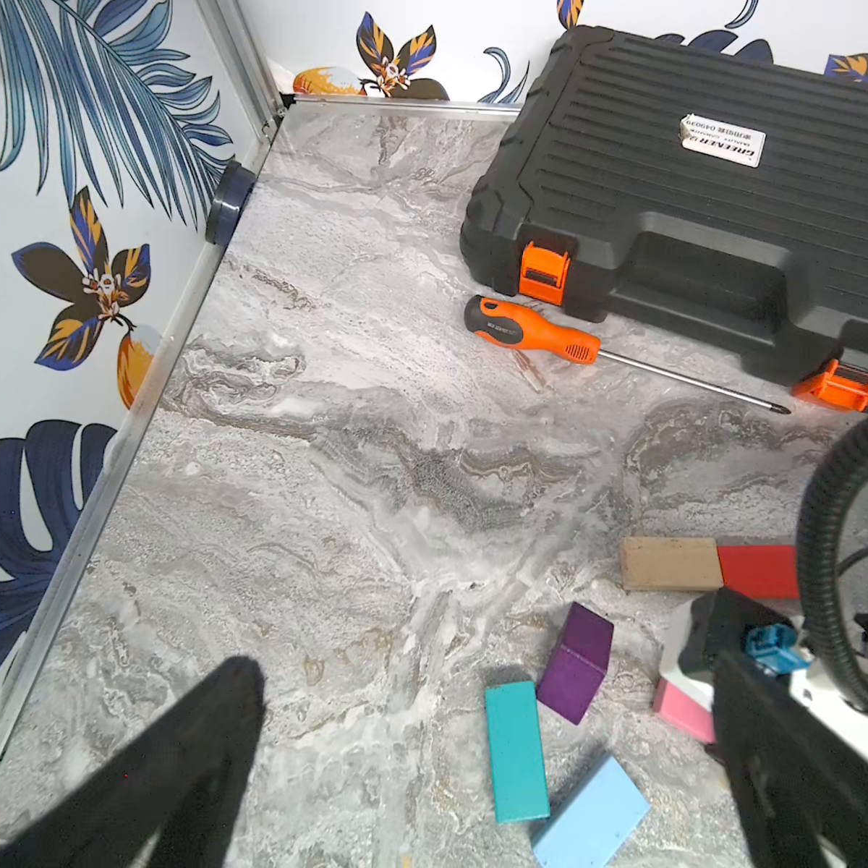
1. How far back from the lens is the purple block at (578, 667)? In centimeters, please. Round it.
28 cm
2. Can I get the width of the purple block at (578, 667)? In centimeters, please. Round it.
3 cm
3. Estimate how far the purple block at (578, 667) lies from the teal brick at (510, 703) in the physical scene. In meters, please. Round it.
0.04 m
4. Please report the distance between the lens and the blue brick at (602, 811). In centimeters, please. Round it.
26 cm
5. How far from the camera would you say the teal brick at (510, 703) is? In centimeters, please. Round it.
28 cm
